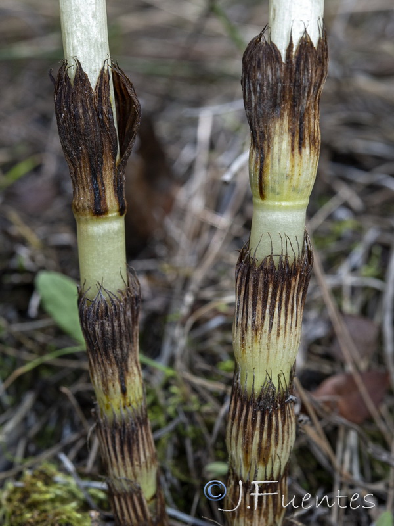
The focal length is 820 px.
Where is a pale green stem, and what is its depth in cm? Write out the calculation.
Pixel: (102, 253)
Opposite edges: (100, 217), (104, 288)
Apparent size = √((104 - 100)² + (288 - 217)²) = 71 px
Physical size ≈ 1.5 cm
Depth = focal length · physical size / apparent size = 820 · 1.5 / 71 = 17.3 cm
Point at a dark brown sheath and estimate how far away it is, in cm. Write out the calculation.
Pixel: (283, 114)
Opposite edges: (282, 199), (291, 40)
Apparent size = √((291 - 282)² + (199 - 40)²) = 159 px
Physical size ≈ 3.1 cm
Depth = focal length · physical size / apparent size = 820 · 3.1 / 159 = 16.0 cm
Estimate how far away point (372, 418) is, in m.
0.259
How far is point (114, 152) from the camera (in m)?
0.168
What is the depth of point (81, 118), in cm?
16.3
